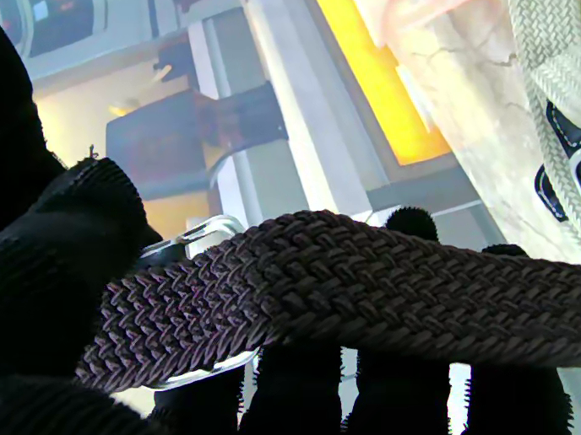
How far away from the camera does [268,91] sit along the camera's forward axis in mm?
651

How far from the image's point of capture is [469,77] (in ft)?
1.340

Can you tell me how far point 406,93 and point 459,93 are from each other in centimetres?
16.3

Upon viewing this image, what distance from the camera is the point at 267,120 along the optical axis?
623mm

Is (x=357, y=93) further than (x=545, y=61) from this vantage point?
Yes

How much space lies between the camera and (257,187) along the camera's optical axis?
0.568m

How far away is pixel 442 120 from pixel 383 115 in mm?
81

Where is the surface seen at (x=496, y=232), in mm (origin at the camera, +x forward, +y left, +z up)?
(489, -218, -16)

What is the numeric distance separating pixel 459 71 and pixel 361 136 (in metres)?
0.173

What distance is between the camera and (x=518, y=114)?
343 millimetres

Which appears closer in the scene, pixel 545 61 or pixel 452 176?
pixel 545 61

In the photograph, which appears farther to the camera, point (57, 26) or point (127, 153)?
point (57, 26)

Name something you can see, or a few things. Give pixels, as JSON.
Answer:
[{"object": "metal buckle", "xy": [200, 232]}]

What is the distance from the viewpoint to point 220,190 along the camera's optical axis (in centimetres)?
57.6

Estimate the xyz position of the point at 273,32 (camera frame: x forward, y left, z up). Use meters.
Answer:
(0.717, 0.027, 0.289)

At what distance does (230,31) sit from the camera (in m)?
0.738

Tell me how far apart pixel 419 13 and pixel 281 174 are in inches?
11.29

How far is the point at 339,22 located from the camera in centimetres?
70.0
